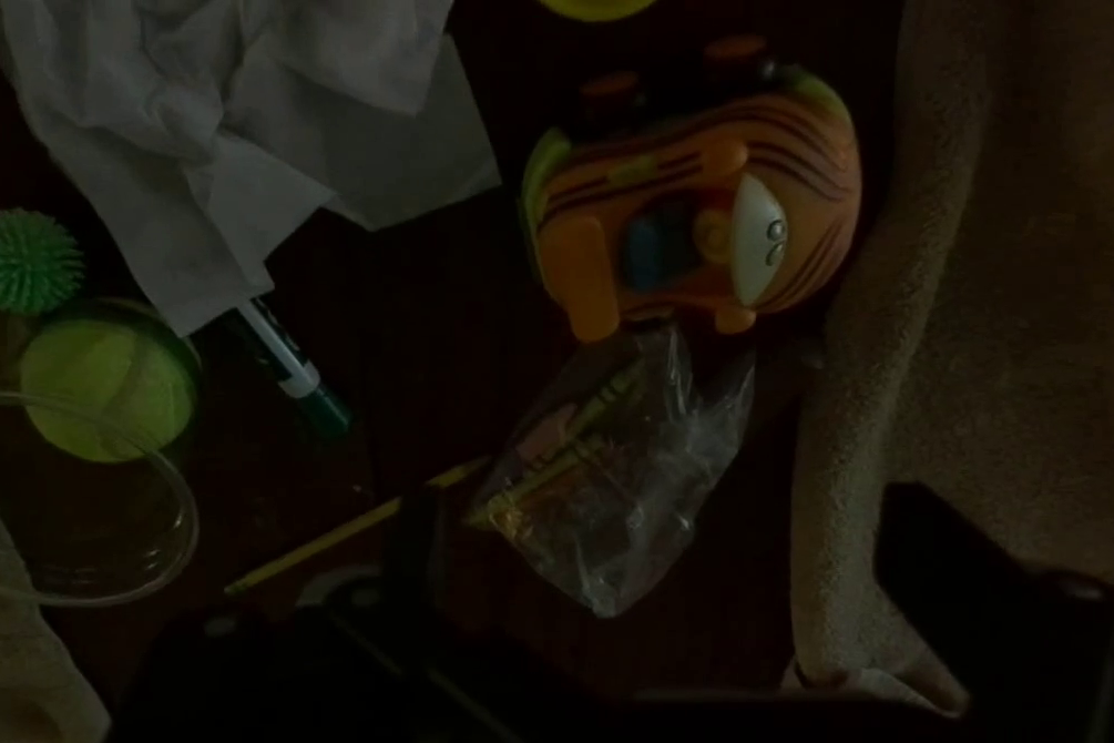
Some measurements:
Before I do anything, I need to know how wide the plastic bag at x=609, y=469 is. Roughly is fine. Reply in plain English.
Measured across, the plastic bag at x=609, y=469 comes to 9 centimeters.
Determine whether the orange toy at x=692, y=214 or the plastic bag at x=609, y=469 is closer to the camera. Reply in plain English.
Comparing the orange toy at x=692, y=214 with the plastic bag at x=609, y=469, the nearer to the camera is the orange toy.
